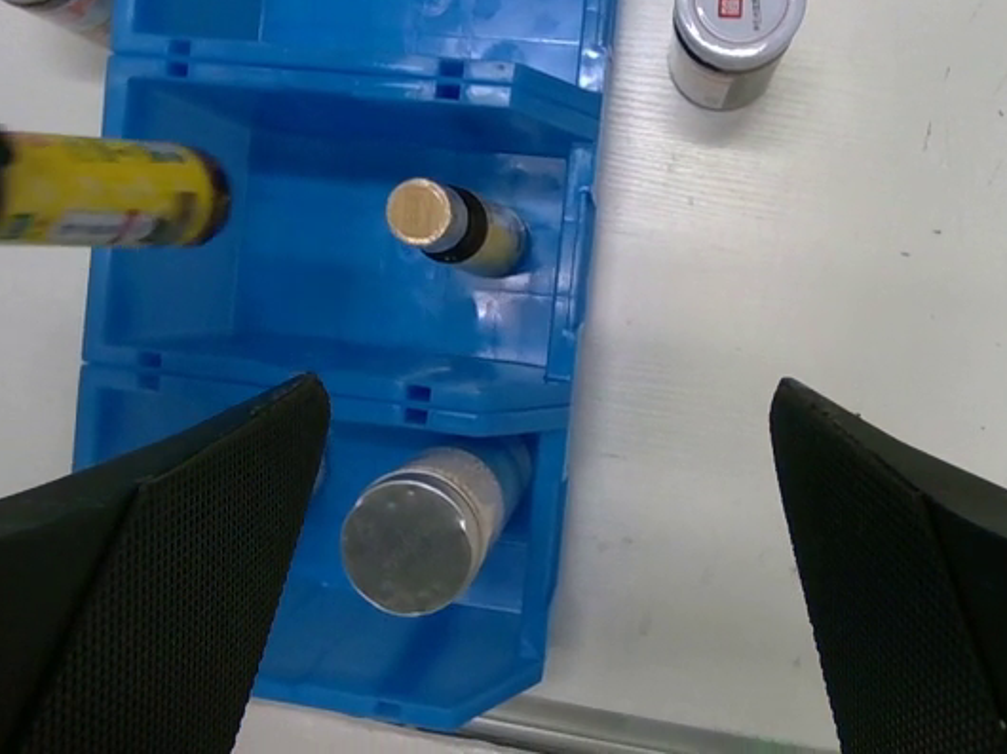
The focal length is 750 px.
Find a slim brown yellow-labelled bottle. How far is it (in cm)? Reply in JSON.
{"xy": [42, 188], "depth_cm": 23.8}
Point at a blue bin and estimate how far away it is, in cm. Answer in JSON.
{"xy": [352, 18], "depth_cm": 45.7}
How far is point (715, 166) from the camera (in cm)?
44.0
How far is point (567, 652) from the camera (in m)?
0.45
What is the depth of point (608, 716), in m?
0.45
